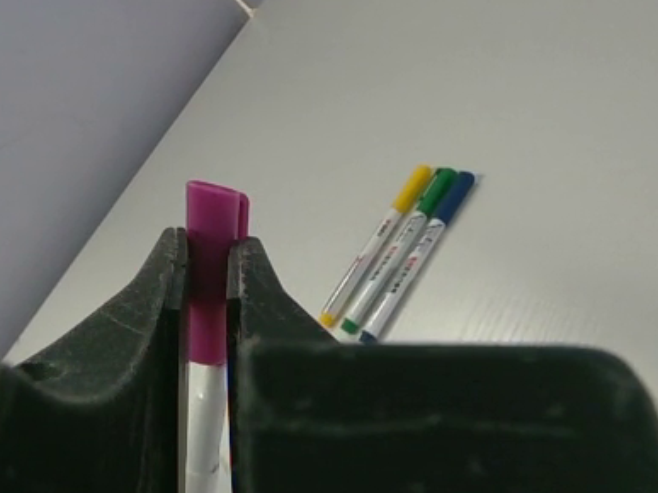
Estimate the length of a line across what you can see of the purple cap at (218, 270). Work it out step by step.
Actual size ≈ 4.0 cm
Edges: (218, 186), (218, 364)
Size in the image = 364 − 186 = 178 px
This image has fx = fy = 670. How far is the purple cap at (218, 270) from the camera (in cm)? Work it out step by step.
Distance = focal length × actual size / size in the image = 670 × 4.0 / 178 = 15.1 cm
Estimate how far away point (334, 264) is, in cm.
51.0
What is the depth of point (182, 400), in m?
0.12
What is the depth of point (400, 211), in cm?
49.2
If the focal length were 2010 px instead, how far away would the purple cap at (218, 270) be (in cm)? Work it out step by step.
Distance = focal length × actual size / size in the image = 2010 × 4.0 / 178 = 45.2 cm
